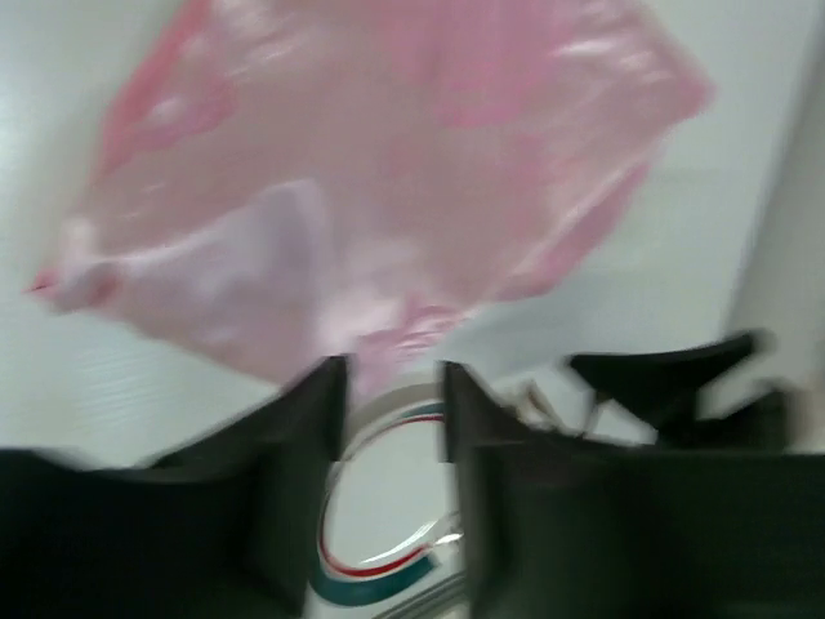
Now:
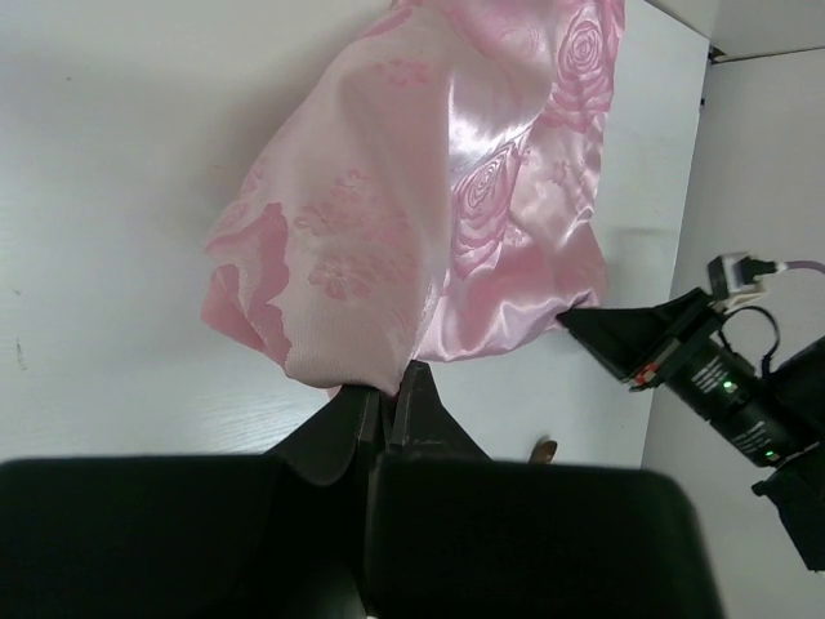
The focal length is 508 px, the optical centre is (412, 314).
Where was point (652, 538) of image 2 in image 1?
on the gripper
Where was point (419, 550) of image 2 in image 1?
on the gripper
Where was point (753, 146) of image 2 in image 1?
out of view
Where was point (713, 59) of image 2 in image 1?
out of view
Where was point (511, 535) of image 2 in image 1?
on the gripper
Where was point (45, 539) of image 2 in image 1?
on the gripper
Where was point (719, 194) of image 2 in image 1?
out of view
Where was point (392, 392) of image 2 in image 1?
on the gripper
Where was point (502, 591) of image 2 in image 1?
on the gripper
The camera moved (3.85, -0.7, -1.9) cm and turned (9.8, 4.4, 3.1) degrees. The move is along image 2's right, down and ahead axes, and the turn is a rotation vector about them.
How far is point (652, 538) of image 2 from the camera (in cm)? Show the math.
Match in image 1: it moves with the camera, so can't triangulate
Depth: about 3.1 cm
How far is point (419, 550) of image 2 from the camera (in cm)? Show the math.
Match in image 1: it moves with the camera, so can't triangulate
Depth: about 3.1 cm
